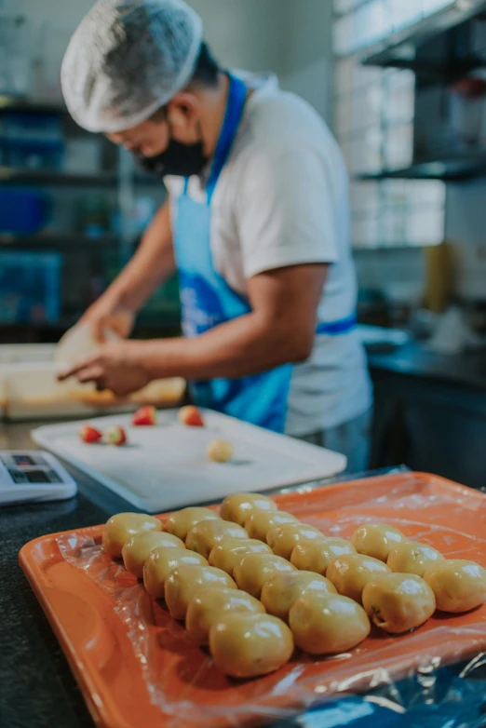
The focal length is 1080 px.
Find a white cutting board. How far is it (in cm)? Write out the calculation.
Position in the image: (185, 460)
Endpoints: (34, 440), (344, 465)
Size in the image = sqrt((344 - 34)^2 + (465 - 440)^2) = 311 px
Physical size: about 43.9 cm
Depth = focal length * physical size / size in the image = 1080 * 43.9 / 311 = 152.5 cm
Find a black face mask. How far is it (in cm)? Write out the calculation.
Position in the image: (176, 160)
Endpoints: (141, 166), (205, 156)
Size in the image = sqrt((205 - 141)^2 + (166 - 156)^2) = 65 px
Physical size: about 10.7 cm
Depth = focal length * physical size / size in the image = 1080 * 10.7 / 65 = 177.8 cm
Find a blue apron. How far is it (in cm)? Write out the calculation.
Position in the image: (223, 300)
Endpoints: (232, 76), (251, 423)
Size in the image = sqrt((251 - 232)^2 + (423 - 76)^2) = 348 px
Physical size: about 60.3 cm
Depth = focal length * physical size / size in the image = 1080 * 60.3 / 348 = 187.1 cm
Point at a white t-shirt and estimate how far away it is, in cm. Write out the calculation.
Position in the image: (291, 231)
Endpoints: (249, 74), (336, 424)
Size in the image = sqrt((336 - 249)^2 + (424 - 74)^2) = 361 px
Physical size: about 58.1 cm
Depth = focal length * physical size / size in the image = 1080 * 58.1 / 361 = 173.8 cm
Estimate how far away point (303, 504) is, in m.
1.34
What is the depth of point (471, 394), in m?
2.28
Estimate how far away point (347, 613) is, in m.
1.05
